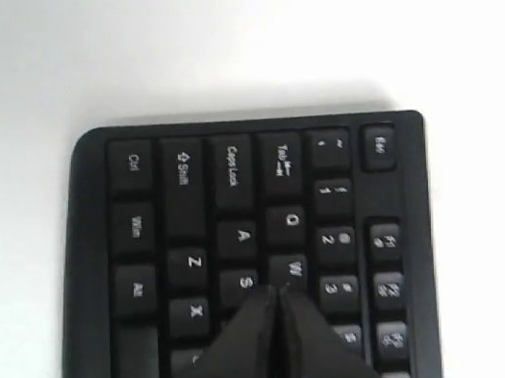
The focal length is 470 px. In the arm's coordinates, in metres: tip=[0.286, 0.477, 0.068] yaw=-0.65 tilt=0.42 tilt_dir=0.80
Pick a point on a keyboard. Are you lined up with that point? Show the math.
Keyboard: pixel (189, 215)
Where the gripper would land: (261, 303)
Gap right in the picture ≈ -0.029 m
Gap up in the picture ≈ 0.035 m
Picture right, in the arm's axes = (cos(yaw), sin(yaw)) = (cos(-0.65), sin(-0.65)) = (0.796, -0.605)
Picture up, in the arm's axes = (-sin(yaw), cos(yaw)) = (0.605, 0.796)
Move = gap right × picture right + gap up × picture up = -0.029 × (0.796, -0.605) + 0.035 × (0.605, 0.796) = (-0.002, 0.045) m
Goal = tip + move = (0.286, 0.477) + (-0.002, 0.045) = (0.284, 0.522) m
Distance to move = √((-0.002)² + 0.045²) = 0.045 m
Lined up (within 0.02 m)? 0.045 ≥ 0.02, so no
